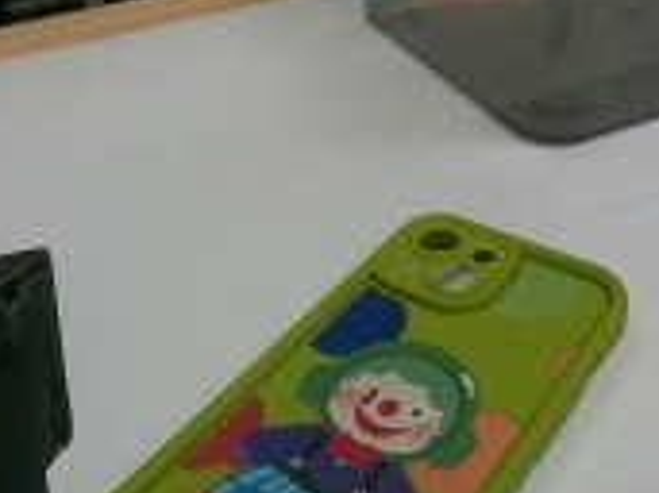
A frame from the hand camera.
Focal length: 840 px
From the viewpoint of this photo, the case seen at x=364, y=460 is 197 mm away.
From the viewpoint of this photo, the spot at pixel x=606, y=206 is 288 mm away.
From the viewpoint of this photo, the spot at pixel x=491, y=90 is 338 mm away.
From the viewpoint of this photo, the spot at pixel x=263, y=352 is 245 mm away.
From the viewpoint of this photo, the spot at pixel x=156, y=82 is 388 mm away.
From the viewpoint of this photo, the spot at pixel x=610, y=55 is 301 mm away.
